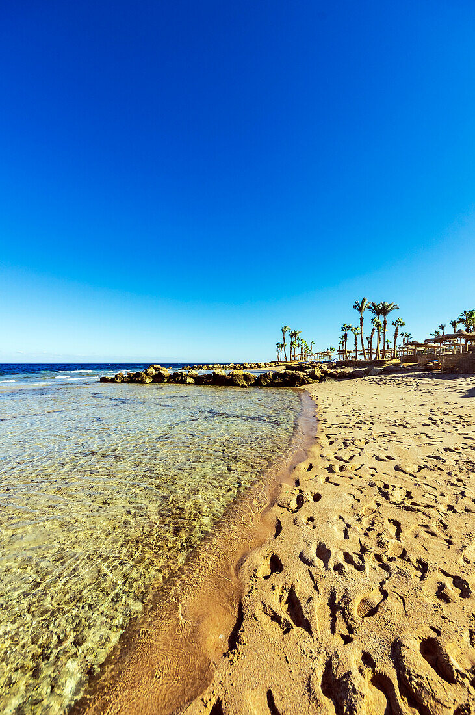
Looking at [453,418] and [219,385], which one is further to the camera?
[219,385]

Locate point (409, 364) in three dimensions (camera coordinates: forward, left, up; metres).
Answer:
(33.81, -21.82, -0.86)

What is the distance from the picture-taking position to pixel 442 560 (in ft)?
9.78

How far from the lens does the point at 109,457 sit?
6988 mm

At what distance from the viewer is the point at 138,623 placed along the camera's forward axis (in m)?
2.57

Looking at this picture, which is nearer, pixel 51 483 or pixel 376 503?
pixel 376 503

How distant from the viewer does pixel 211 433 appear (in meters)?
9.06

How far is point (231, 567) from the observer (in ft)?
10.8

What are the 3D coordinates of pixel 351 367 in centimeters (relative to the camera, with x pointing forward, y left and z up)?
(4638, -1988, -175)

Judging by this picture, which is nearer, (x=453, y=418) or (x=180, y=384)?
(x=453, y=418)

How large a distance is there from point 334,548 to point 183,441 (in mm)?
5652

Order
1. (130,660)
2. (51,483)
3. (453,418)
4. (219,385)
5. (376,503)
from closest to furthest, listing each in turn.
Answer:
(130,660) < (376,503) < (51,483) < (453,418) < (219,385)

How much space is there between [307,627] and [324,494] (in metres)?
2.53

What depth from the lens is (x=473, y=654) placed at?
200cm

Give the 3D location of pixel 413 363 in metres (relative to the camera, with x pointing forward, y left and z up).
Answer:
(36.47, -24.07, -0.75)

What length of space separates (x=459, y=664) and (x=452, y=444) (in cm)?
589

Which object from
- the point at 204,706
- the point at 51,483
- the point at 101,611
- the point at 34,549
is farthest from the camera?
the point at 51,483

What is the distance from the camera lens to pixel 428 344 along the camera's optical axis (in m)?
40.0

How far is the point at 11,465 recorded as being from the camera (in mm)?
6508

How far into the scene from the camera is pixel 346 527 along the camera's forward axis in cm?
376

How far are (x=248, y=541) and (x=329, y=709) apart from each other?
2.02m

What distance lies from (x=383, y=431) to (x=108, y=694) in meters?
8.04

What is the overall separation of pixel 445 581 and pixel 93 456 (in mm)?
7324
